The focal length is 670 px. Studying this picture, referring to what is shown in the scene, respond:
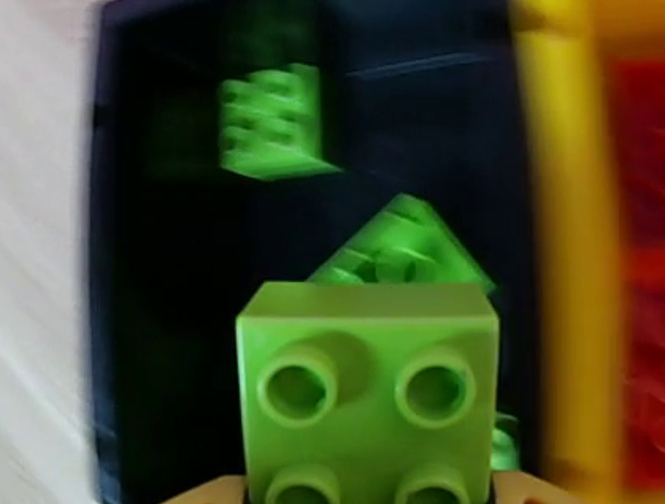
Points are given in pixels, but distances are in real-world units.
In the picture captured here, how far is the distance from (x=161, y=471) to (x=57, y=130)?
7.08 inches

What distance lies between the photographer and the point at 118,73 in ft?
0.571

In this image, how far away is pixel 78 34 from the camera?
0.290 metres

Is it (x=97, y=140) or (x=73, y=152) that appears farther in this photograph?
(x=73, y=152)

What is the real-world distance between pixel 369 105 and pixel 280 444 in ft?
0.526

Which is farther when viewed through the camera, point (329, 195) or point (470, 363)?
point (329, 195)

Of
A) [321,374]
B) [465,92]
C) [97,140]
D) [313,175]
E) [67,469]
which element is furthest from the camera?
[67,469]

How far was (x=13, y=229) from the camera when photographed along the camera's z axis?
30.2cm

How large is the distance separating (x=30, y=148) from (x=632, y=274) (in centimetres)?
27.2

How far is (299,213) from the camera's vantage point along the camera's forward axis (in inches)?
9.05

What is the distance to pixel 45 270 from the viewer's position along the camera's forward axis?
290 mm

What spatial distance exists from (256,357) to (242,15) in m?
0.121

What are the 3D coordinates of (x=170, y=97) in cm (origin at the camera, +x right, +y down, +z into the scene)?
(-4.9, -4.6, 19.5)

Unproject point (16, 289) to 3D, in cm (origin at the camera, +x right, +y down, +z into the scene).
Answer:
(-15.4, 2.1, 29.9)

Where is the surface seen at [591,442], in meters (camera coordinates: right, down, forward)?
(0.047, 0.037, 0.114)

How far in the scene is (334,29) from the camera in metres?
0.184

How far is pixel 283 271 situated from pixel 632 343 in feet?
0.404

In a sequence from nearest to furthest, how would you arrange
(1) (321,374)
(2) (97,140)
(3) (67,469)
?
(1) (321,374), (2) (97,140), (3) (67,469)

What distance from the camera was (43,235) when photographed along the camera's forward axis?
29.1 cm

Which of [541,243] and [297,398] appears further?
[541,243]

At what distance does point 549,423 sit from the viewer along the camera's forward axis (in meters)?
0.118

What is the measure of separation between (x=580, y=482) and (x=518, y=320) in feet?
0.112

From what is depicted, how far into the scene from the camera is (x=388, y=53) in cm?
20.5
